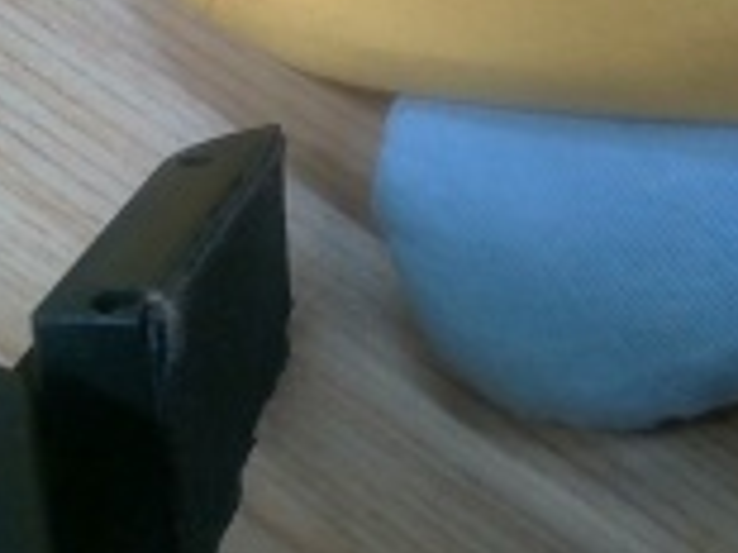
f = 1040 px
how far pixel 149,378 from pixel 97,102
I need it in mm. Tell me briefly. A string stretched from pixel 149,378 to pixel 97,102 would measure 61 millimetres.
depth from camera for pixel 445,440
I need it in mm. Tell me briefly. Pixel 445,440 appears at a camera distance of 107 millimetres.
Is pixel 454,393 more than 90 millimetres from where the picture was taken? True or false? true
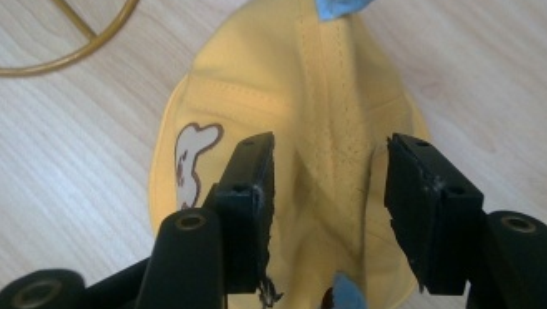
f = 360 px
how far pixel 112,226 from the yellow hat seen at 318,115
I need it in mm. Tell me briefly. A string stretched from pixel 112,226 to the yellow hat seen at 318,115 would measure 181 millimetres.
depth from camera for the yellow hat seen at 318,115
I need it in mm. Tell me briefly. The yellow hat seen at 318,115 appears at a camera distance of 91 millimetres.
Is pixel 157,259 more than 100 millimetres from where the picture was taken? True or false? false
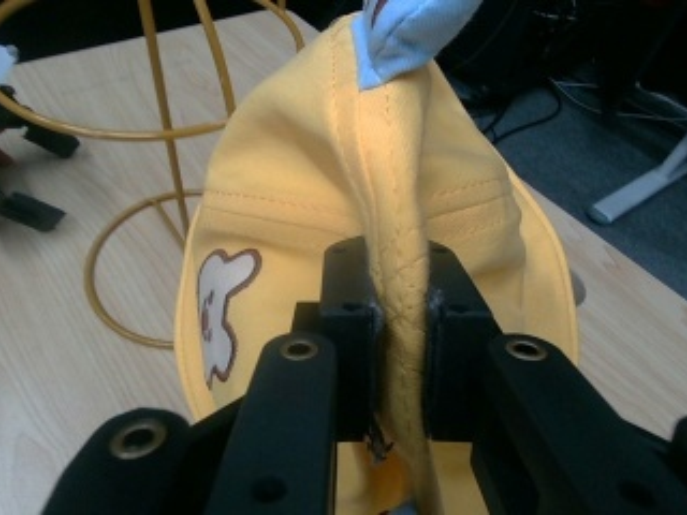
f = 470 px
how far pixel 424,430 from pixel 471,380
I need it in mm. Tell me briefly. A string stretched from pixel 424,430 to pixel 471,380 would measure 15 millimetres.
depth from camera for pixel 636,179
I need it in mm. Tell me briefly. Pixel 636,179 appears at a camera distance of 1433 millimetres.
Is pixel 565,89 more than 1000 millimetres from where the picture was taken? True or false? true
